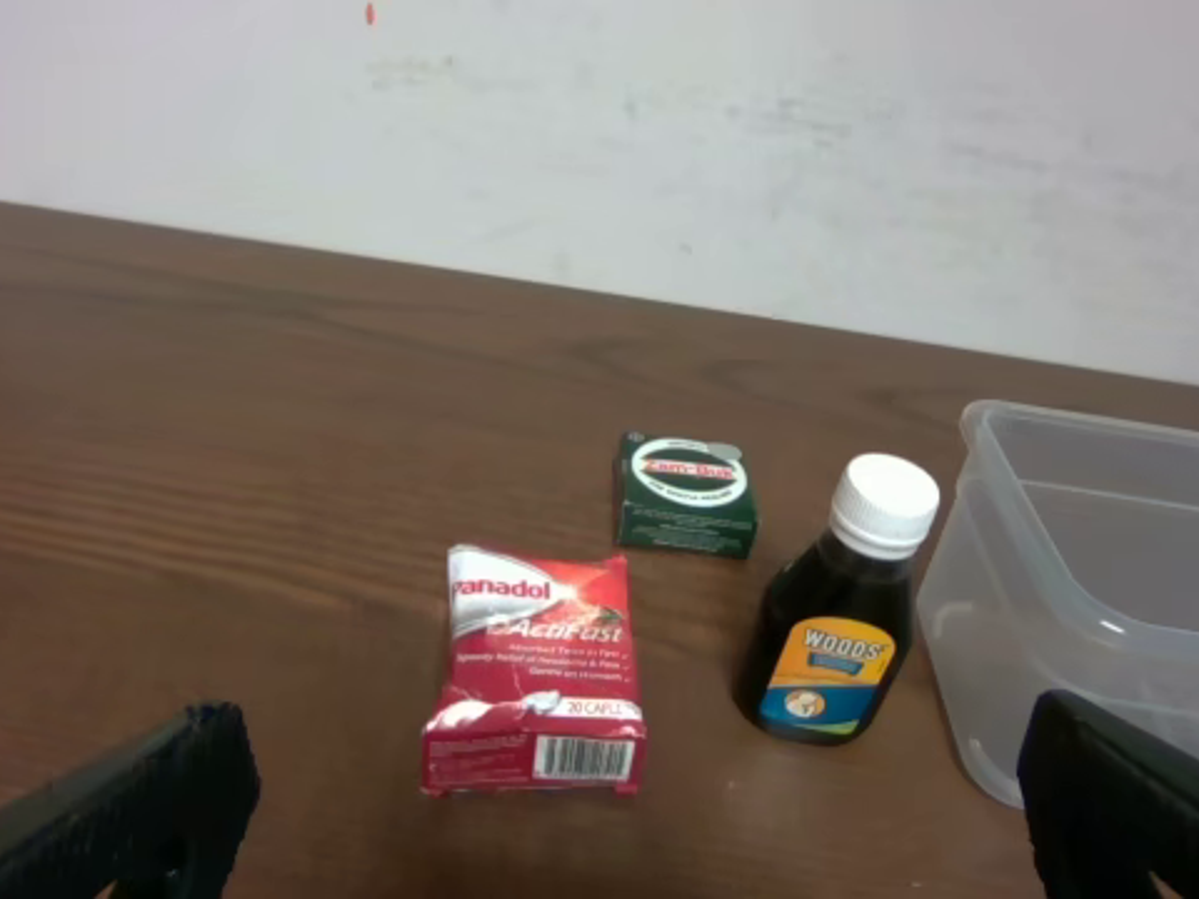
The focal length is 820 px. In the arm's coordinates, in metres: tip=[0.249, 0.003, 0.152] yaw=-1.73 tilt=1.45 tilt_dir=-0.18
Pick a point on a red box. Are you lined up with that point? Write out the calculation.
Red box: pixel (538, 673)
Going straight down, the gripper lands: below the image
Gap right in the image ≈ -0.007 m
Gap up in the image ≈ 0.116 m
Image right, in the arm's axes = (cos(yaw), sin(yaw)) = (cos(-1.73), sin(-1.73)) = (-0.159, -0.987)
Image up, in the arm's axes = (-sin(yaw), cos(yaw)) = (0.987, -0.159)
Move = gap right × image right + gap up × image up = -0.007 × (-0.159, -0.987) + 0.116 × (0.987, -0.159) = (0.116, -0.012) m
Goal = tip + move = (0.249, 0.003) + (0.116, -0.012) = (0.365, -0.009) m
Length of the move = √(0.116² + (-0.012)²) = 0.117 m
Lined up (within 0.02 m)? 0.117 ≥ 0.02, so no
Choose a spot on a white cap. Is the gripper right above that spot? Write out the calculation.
White cap: pixel (888, 503)
Going straight down, the gripper lands: below the image
Gap right in the image ≈ 0.089 m
Gap up in the image ≈ 0.130 m
Image right, in the arm's axes = (cos(yaw), sin(yaw)) = (cos(-1.73), sin(-1.73)) = (-0.159, -0.987)
Image up, in the arm's axes = (-sin(yaw), cos(yaw)) = (0.987, -0.159)
Move = gap right × image right + gap up × image up = 0.089 × (-0.159, -0.987) + 0.130 × (0.987, -0.159) = (0.114, -0.109) m
Goal = tip + move = (0.249, 0.003) + (0.114, -0.109) = (0.363, -0.106) m
Length of the move = √(0.114² + (-0.109)²) = 0.158 m
Lined up (within 0.02 m)? 0.158 ≥ 0.02, so no
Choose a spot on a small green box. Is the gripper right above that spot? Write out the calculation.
Small green box: pixel (685, 490)
Going straight down, the gripper lands: below the image
Gap right in the image ≈ 0.051 m
Gap up in the image ≈ 0.241 m
Image right, in the arm's axes = (cos(yaw), sin(yaw)) = (cos(-1.73), sin(-1.73)) = (-0.159, -0.987)
Image up, in the arm's axes = (-sin(yaw), cos(yaw)) = (0.987, -0.159)
Move = gap right × image right + gap up × image up = 0.051 × (-0.159, -0.987) + 0.241 × (0.987, -0.159) = (0.230, -0.089) m
Goal = tip + move = (0.249, 0.003) + (0.230, -0.089) = (0.479, -0.086) m
Length of the move = √(0.230² + (-0.089)²) = 0.247 m
Lined up (within 0.02 m)? 0.247 ≥ 0.02, so no
